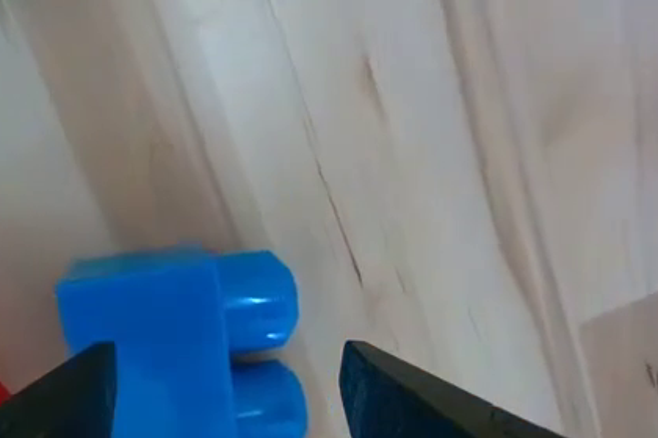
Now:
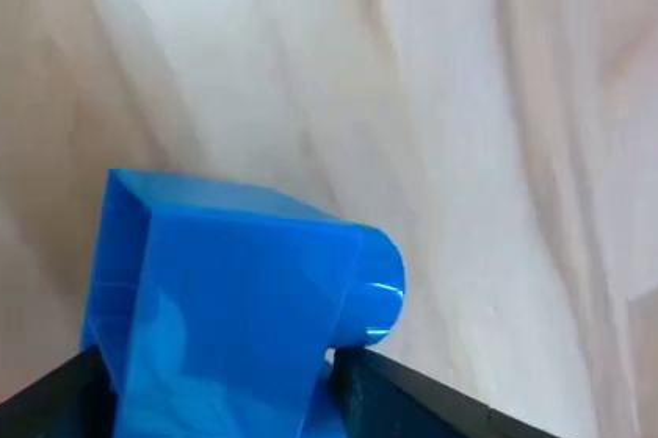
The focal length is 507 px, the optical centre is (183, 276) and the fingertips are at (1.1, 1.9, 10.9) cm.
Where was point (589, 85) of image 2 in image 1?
[534, 146]
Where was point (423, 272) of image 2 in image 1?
[413, 287]
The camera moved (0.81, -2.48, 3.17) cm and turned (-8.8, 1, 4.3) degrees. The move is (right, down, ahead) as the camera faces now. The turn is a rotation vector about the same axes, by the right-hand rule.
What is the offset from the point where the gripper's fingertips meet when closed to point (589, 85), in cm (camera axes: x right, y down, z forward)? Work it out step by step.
Same point in image 1: (534, 146)
Lens distortion: small
With the camera's turn undone = (534, 146) rotated by (8.8, -1, -4.3) degrees = (527, 34)
Disparity in x = 527 - 589 = -62 px
Pixels from centre = 527 - 183 = 344 px
Depth = (focal length * move right - pixels from centre * move ahead) / disparity = (507 * 0.81 - 344 * 3.17) / (-62) = (410.67 - 1090.48) / (-62) = -679.81 / (-62) = 11.0 cm
Right of the camera = (x - centre x) * depth / focal length = (589 - 183) * 11.0 / 507 = 8.8 cm
Down from the camera = (y - centre y) * depth / focal length = (85 - 276) * 11.0 / 507 = -4.1 cm
Offset = (right, down, depth) - fingertips = (8.8, -4.1, 11.0) - (1.1, 1.9, 10.9) = (7.7, -6.0, 0.1) cm
Between the fingers? no
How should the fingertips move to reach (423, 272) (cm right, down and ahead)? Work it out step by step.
Same point in image 1: (413, 287)
Lens distortion: small
With the camera's turn undone = (413, 287) rotated by (8.8, -1, -4.3) degrees = (402, 192)
Disparity in y = 192 - 272 = -80 px
Pixels from centre = 192 - 276 = -84 px
Depth = (focal length * move down - pixels from centre * move ahead) / disparity = (507 * (-2.48) - (-84) * 3.17) / (-80) = (-1257.36 - (-266.28)) / (-80) = -991.08 / (-80) = 12.4 cm
Right of the camera = (x - centre x) * depth / focal length = (423 - 183) * 12.4 / 507 = 5.9 cm
Down from the camera = (y - centre y) * depth / focal length = (272 - 276) * 12.4 / 507 = -0.1 cm
Offset = (right, down, depth) - fingertips = (5.9, -0.1, 12.4) - (1.1, 1.9, 10.9) = (4.8, -2.0, 1.5) cm
Between the fingers? no
